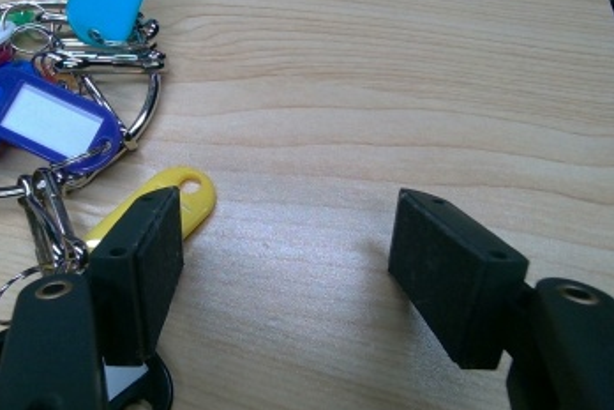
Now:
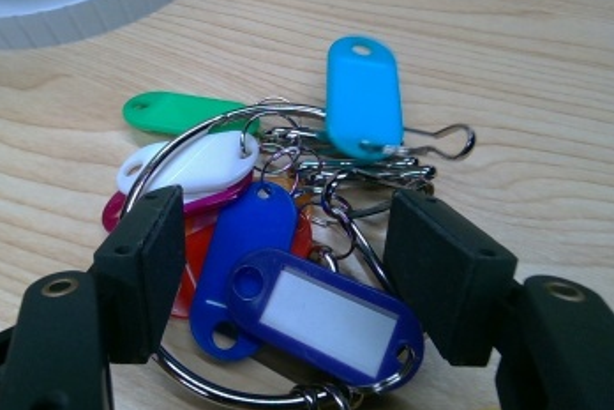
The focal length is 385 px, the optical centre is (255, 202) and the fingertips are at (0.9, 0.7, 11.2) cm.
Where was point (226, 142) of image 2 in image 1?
out of view
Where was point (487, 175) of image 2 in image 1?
[194, 34]
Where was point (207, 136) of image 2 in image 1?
out of view
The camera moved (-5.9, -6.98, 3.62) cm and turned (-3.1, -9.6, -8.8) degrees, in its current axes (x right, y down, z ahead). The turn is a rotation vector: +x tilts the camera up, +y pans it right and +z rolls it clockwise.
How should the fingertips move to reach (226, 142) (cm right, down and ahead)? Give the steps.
Match in image 1: out of view, so can't triangulate
Depth ~ 12.1 cm
Right of the camera = (x - centre x) * depth / focal length = (226 - 255) * 12.1 / 385 = -0.9 cm
Down from the camera = (y - centre y) * depth / focal length = (142 - 202) * 12.1 / 385 = -1.9 cm
From the fingertips = (right, down, depth) - fingertips = (-0.9, -1.9, 12.1) - (0.9, 0.7, 11.2) = (-1.8, -2.6, 0.9) cm
Would closing now pinch that exact spot? no
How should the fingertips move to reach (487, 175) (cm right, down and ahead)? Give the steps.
Match in image 1: (194, 34)
Lens distortion: small
Without the rotation = (194, 34) rotated by (3.1, 9.6, 8.8) degrees = (286, 7)
Shift in x = 286 - 487 = -201 px
Pixels from centre = 286 - 255 = 31 px
Depth = (focal length * move right - pixels from centre * move ahead) / shift = (385 * (-5.9) - 31 * 3.62) / (-201) = (-2271.5 - 112.22) / (-201) = -2383.72 / (-201) = 11.9 cm
Right of the camera = (x - centre x) * depth / focal length = (487 - 255) * 11.9 / 385 = 7.2 cm
Down from the camera = (y - centre y) * depth / focal length = (175 - 202) * 11.9 / 385 = -0.8 cm
From the fingertips = (right, down, depth) - fingertips = (7.2, -0.8, 11.9) - (0.9, 0.7, 11.2) = (6.3, -1.5, 0.7) cm
Would closing now pinch that exact spot? no
